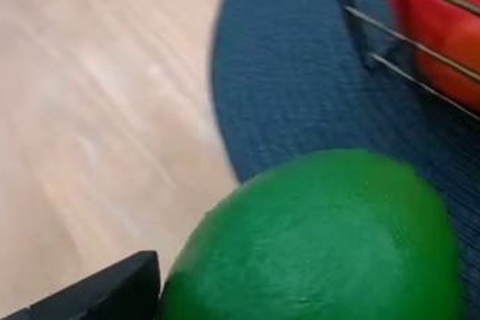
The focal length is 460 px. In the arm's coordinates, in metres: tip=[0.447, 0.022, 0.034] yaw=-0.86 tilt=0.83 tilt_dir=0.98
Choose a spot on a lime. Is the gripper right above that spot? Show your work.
Lime: at (312, 292)
Going straight down, the gripper lands at: (323, 267)
Gap right in the image ≈ 0.002 m
Gap up in the image ≈ -0.011 m
Image right, in the arm's axes = (cos(yaw), sin(yaw)) = (cos(-0.86), sin(-0.86)) = (0.652, -0.758)
Image up, in the arm's axes = (-sin(yaw), cos(yaw)) = (0.758, 0.652)
Move = gap right × image right + gap up × image up = 0.002 × (0.652, -0.758) + (-0.011) × (0.758, 0.652) = (-0.007, -0.009) m
Target = tip + move = (0.447, 0.022) + (-0.007, -0.009) = (0.440, 0.013) m
Length of the move = √((-0.007)² + (-0.009)²) = 0.011 m
Lined up (within 0.02 m)? 0.011 < 0.02, so yes
